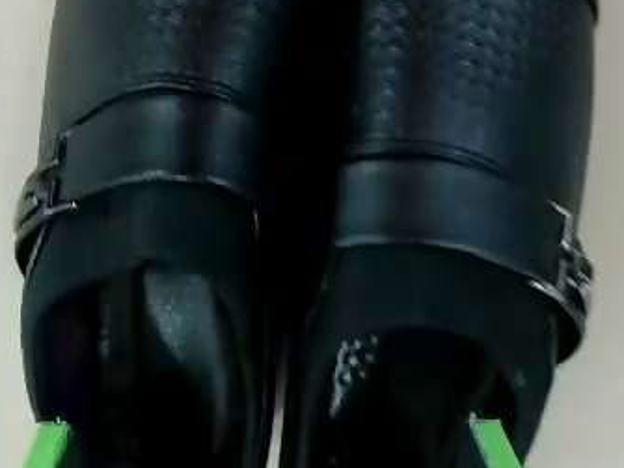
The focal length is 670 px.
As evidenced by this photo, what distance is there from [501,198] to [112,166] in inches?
3.49

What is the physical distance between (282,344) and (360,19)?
8.2cm

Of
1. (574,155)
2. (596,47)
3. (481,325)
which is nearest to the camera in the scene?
(481,325)

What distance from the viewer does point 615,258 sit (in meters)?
0.232

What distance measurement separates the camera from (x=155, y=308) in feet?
0.486

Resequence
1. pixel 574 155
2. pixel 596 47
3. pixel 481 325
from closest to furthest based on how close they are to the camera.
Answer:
pixel 481 325 → pixel 574 155 → pixel 596 47

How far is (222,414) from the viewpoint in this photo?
0.155m

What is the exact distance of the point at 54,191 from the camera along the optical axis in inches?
6.20

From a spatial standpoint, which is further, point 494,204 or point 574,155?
point 574,155

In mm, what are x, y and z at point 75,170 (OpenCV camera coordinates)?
(-57, -16, 156)

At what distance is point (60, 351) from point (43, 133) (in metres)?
0.060

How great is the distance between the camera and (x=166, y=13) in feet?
0.511

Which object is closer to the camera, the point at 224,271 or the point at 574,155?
the point at 224,271

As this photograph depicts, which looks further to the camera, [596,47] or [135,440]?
[596,47]

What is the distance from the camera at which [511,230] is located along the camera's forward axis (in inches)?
5.73

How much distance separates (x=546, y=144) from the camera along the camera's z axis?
15.9 centimetres

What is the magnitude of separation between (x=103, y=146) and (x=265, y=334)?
0.191 ft

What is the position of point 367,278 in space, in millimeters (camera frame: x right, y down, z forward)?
(12, 9, 142)

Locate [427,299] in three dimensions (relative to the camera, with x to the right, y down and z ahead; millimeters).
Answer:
(24, 13, 139)

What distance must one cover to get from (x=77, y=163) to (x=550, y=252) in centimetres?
11.4

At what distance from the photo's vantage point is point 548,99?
0.162 meters

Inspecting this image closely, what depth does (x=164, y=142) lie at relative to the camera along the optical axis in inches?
5.80

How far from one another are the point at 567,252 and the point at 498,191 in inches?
0.99
